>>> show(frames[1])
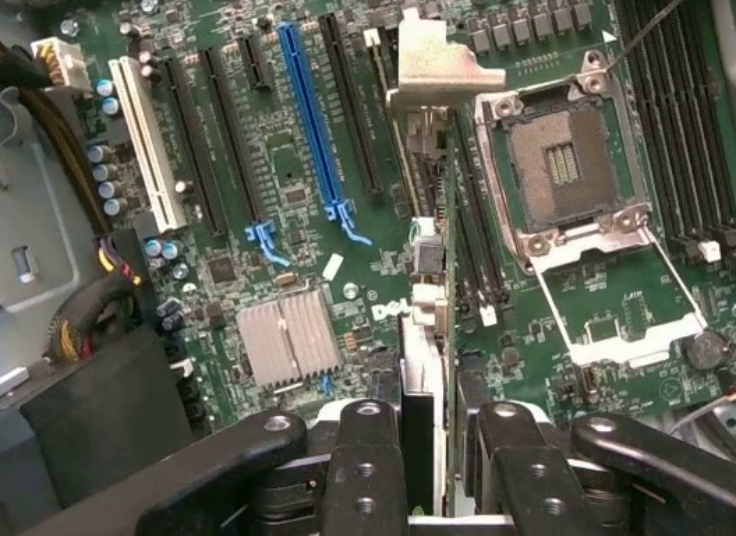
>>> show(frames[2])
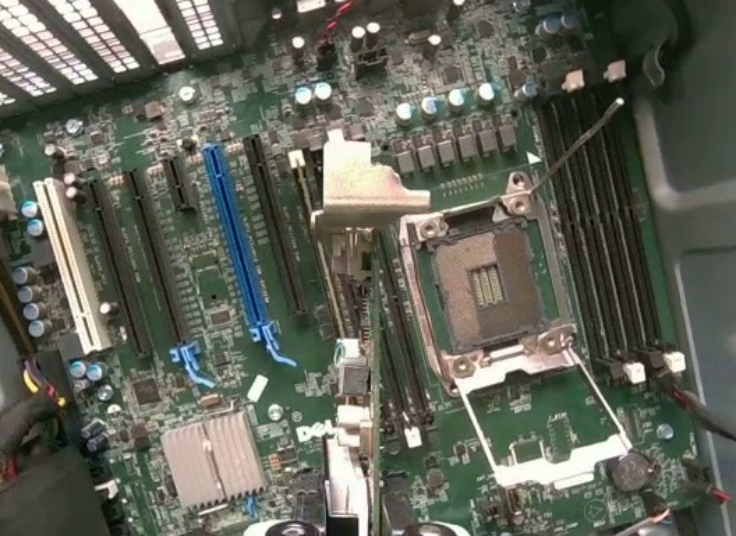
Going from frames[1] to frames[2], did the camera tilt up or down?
Up

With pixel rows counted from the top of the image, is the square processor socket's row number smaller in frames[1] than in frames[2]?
Yes

